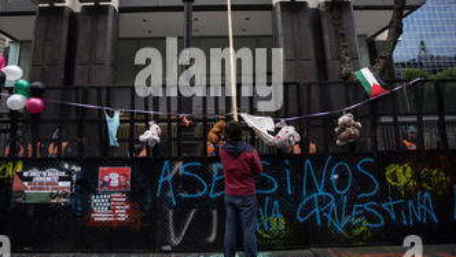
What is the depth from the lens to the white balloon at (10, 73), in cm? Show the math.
Edges: (1, 70), (22, 70)
True span parallel to the image plane ~ 38.6 cm
Span in the image = 22 - 1 = 21 px
Focal length ~ 290 px
Depth = focal length * true span / span in the image = 290 * 38.6 / 21 = 533.0 cm
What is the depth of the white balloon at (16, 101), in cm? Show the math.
Edges: (6, 102), (26, 102)
True span parallel to the image plane ~ 34.0 cm
Span in the image = 26 - 6 = 20 px
Depth = focal length * true span / span in the image = 290 * 34.0 / 20 = 493.0 cm
